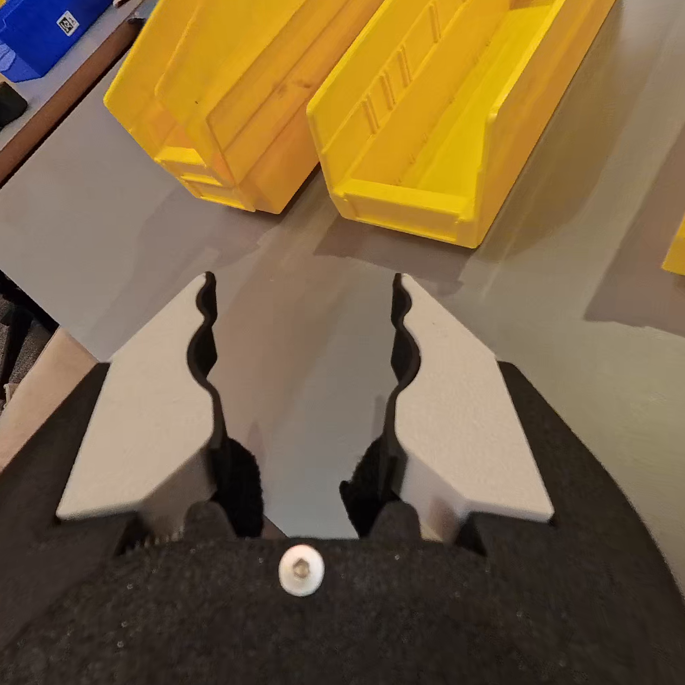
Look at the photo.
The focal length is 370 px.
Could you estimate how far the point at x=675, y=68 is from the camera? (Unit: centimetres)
about 25.3 cm

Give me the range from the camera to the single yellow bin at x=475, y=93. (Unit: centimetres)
about 30.0 cm

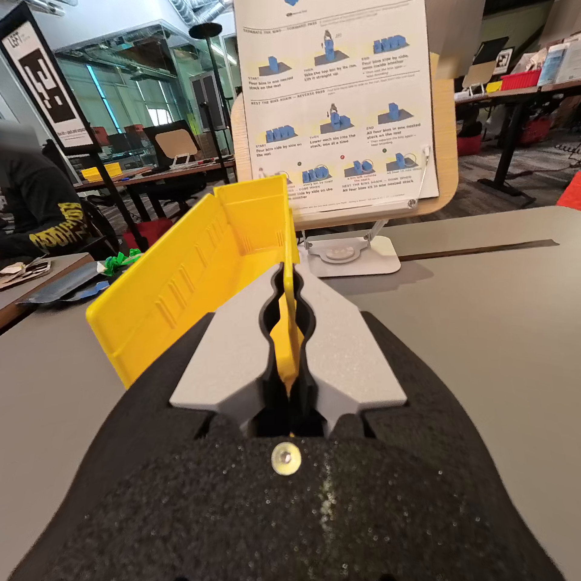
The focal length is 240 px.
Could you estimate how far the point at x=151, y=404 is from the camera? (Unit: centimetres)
about 6.4 cm

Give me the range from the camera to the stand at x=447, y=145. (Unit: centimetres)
about 36.8 cm

